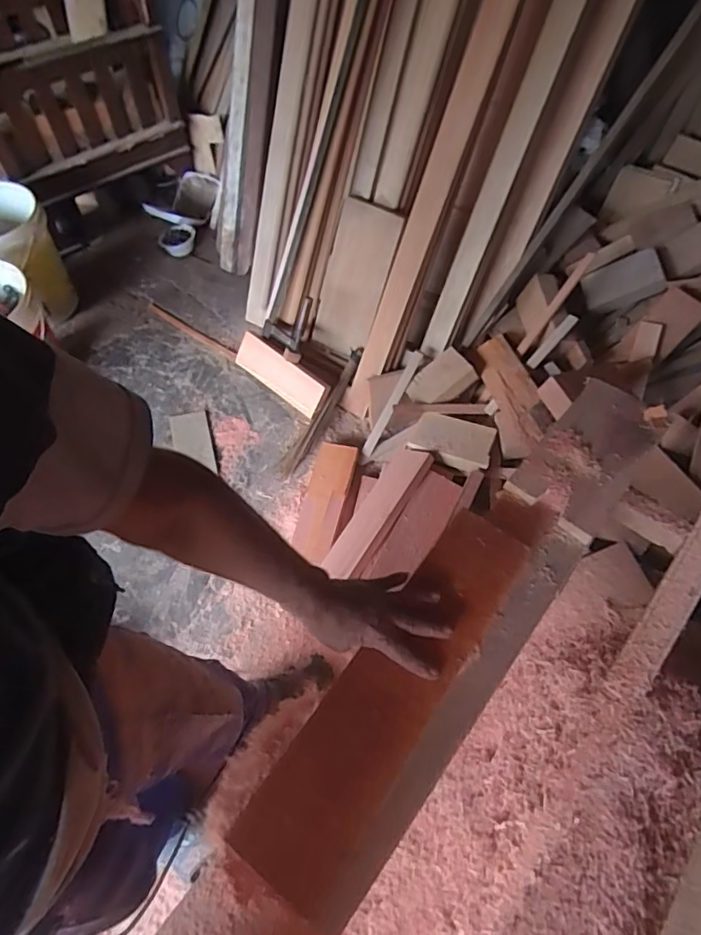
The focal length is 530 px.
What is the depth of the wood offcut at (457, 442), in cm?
147.1
